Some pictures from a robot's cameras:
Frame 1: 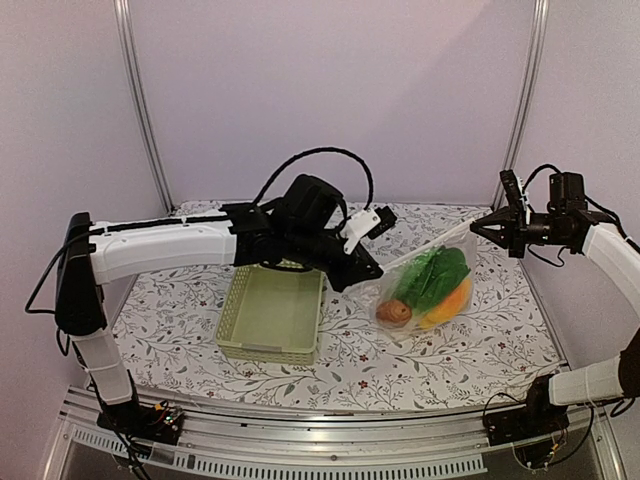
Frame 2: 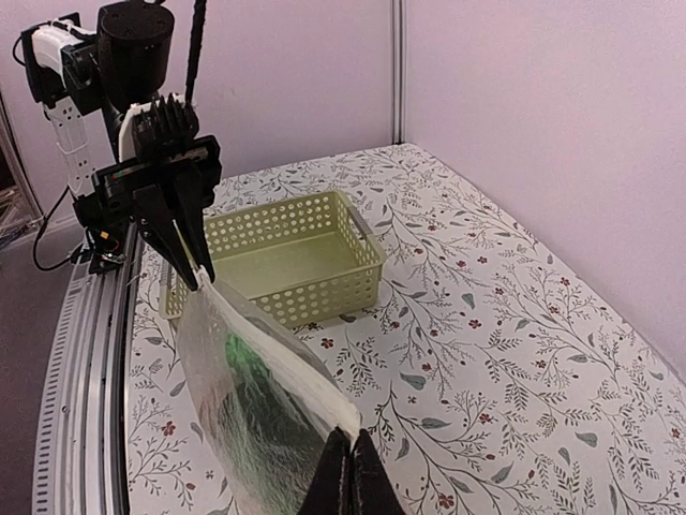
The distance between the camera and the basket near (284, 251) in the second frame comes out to 611 mm.
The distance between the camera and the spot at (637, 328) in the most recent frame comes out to 437 mm.
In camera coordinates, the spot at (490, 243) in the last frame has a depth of 609 mm.
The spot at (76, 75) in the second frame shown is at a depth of 239 mm.
